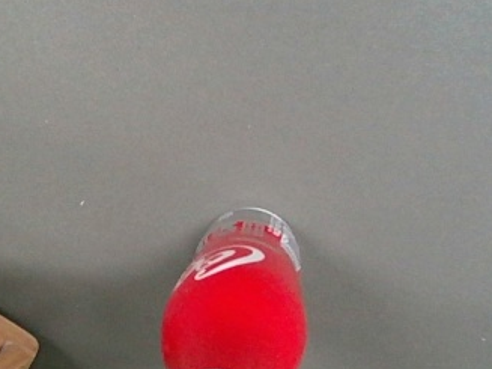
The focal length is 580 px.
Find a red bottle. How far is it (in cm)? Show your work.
Location: (233, 321)
Edges: (163, 353), (296, 365)
Size in the image = √((296 − 163)² + (365 − 353)²) = 134 px
Real size ≈ 4.4 cm
Depth = focal length × real size ÷ size in the image = 580 × 4.4 ÷ 134 = 19.0 cm
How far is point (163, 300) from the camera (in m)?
0.320
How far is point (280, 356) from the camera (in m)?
0.187
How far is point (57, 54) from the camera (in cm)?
29.2
